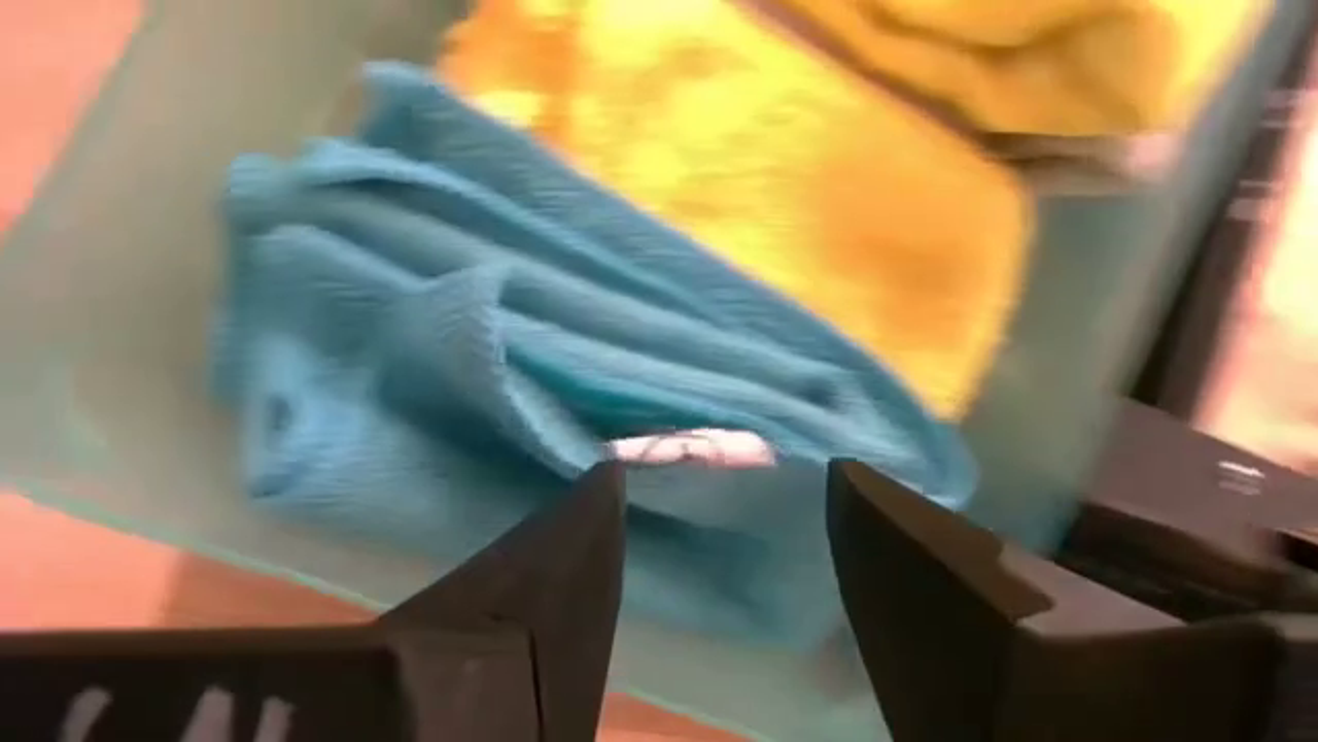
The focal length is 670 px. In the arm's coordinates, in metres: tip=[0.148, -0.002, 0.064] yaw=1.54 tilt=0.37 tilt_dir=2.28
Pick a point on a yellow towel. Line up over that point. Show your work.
Yellow towel: pixel (824, 188)
Spot straight below the gripper: (671, 444)
Gap right in the image ≈ 0.041 m
Gap up in the image ≈ 0.057 m
Image right, in the arm's axes = (cos(yaw), sin(yaw)) = (cos(1.54), sin(1.54)) = (0.031, 1.000)
Image up, in the arm's axes = (-sin(yaw), cos(yaw)) = (-1.000, 0.031)
Move = gap right × image right + gap up × image up = 0.041 × (0.031, 1.000) + 0.057 × (-1.000, 0.031) = (-0.056, 0.043) m
Goal = tip + move = (0.148, -0.002) + (-0.056, 0.043) = (0.092, 0.041) m
Length of the move = √((-0.056)² + 0.043²) = 0.071 m
Lined up before moving (within 0.02 m)? 0.071 ≥ 0.02, so no
